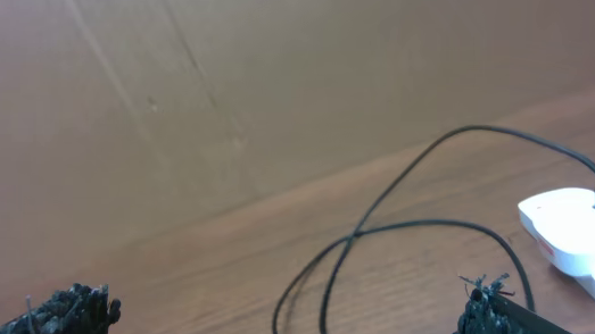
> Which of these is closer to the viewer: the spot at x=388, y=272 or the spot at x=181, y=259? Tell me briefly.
The spot at x=388, y=272, I think.
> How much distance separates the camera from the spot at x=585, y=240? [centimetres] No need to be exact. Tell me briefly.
Estimated at 26 cm.
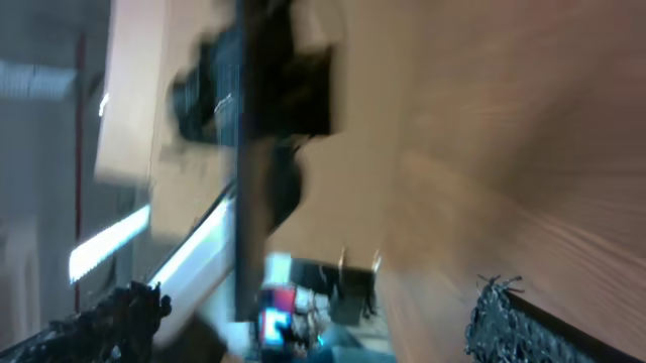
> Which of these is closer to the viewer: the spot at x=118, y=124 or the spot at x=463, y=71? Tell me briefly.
The spot at x=463, y=71, I think.
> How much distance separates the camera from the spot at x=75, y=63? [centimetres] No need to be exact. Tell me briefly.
Estimated at 296 cm.
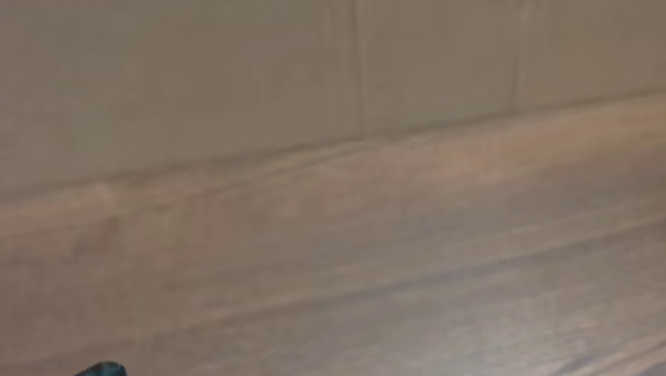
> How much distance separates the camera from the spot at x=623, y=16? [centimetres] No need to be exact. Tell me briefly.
Estimated at 52 cm.
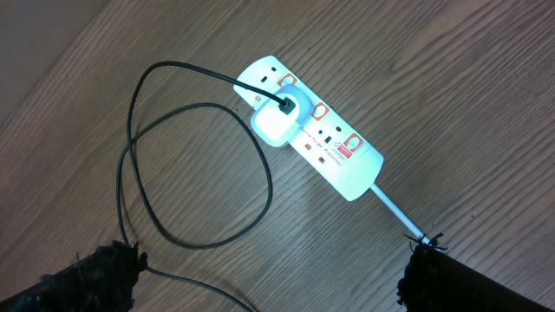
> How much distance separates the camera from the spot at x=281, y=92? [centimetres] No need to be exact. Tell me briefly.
Estimated at 31 cm.
